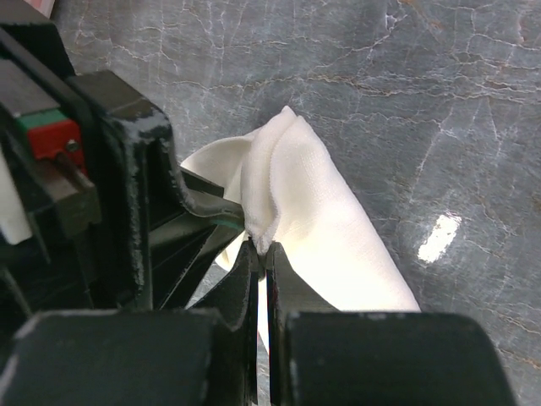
Q1. Of the point at 117,331 and the point at 160,125, is the latter farther from the camera? Return a boolean.
A1. True

Q2. How far away from the viewer does the point at 313,229 sit?
A2. 165 mm from the camera.

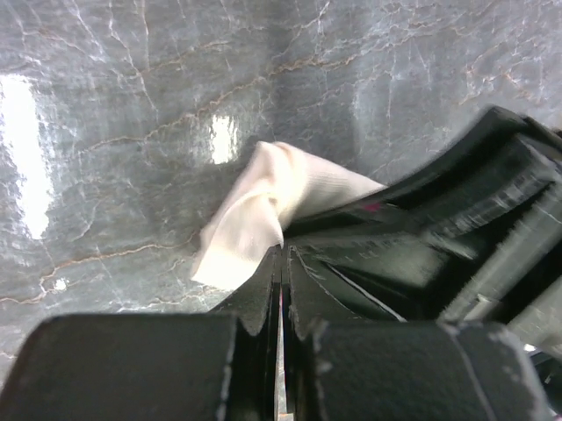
Q3. Of the point at 277,52 and the point at 58,161, is the latter farther from the camera? Return a boolean.
A3. False

Q4. How far away from the viewer does the point at 533,193 sit?
A4. 99 mm from the camera.

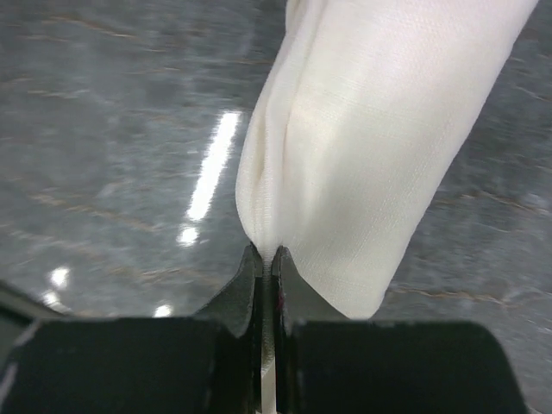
Q5. Of the point at 250,401 and the point at 478,172, is the latter farther from the camera? Return a boolean.
A5. True

Q6. How far away from the viewer does the point at 178,291 sit?
A6. 188 mm from the camera.

